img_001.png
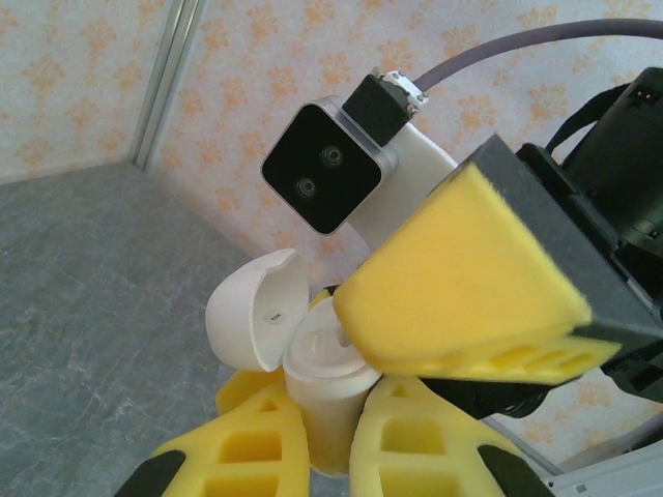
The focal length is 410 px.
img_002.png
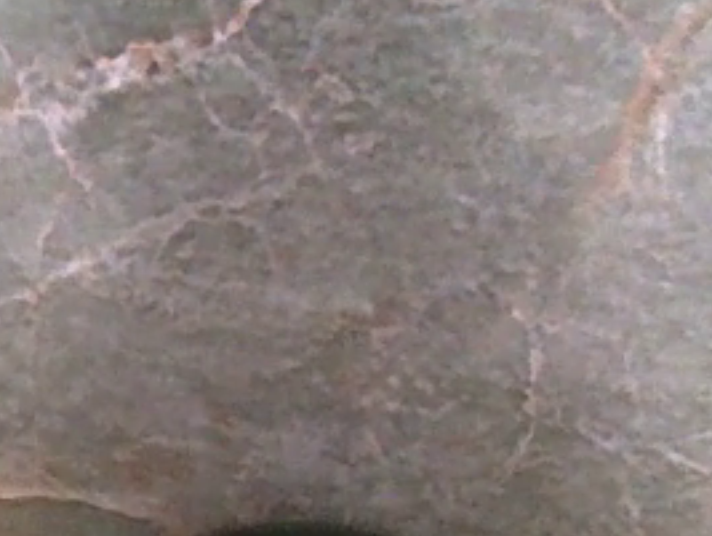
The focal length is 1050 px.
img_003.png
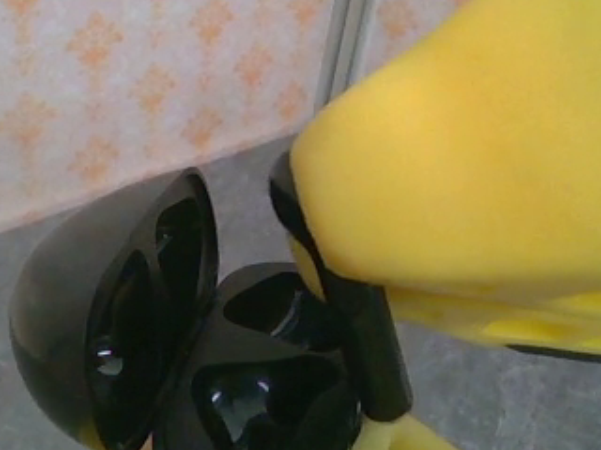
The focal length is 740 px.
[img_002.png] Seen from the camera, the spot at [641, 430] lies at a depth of 8.6 cm.
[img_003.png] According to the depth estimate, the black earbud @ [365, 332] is 7.8 cm from the camera.
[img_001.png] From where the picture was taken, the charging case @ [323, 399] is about 7.5 cm away.
